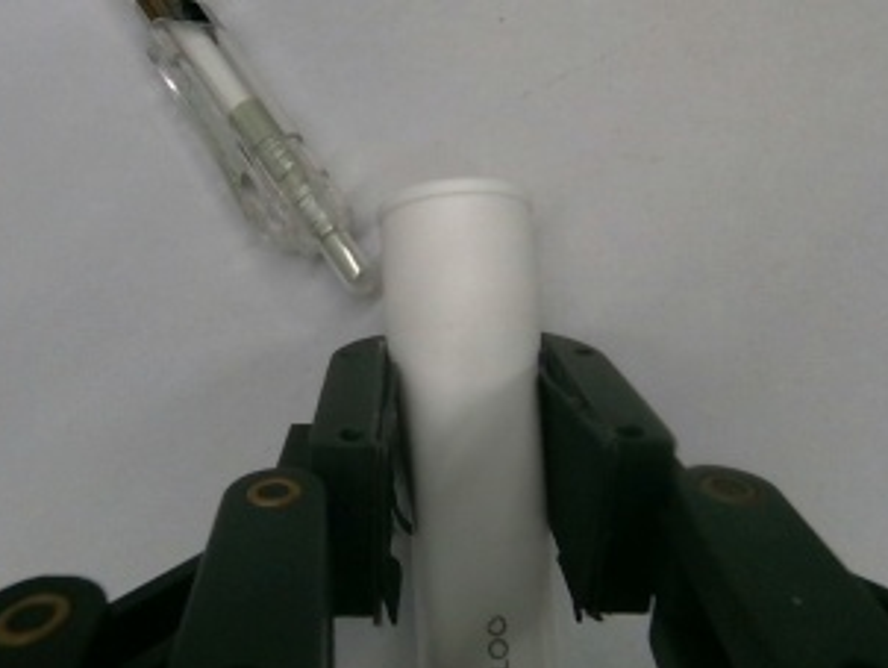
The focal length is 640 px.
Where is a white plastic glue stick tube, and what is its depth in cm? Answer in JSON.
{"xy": [457, 225], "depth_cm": 7.9}
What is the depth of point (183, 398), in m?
0.11
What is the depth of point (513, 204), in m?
0.08
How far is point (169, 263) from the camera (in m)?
0.12
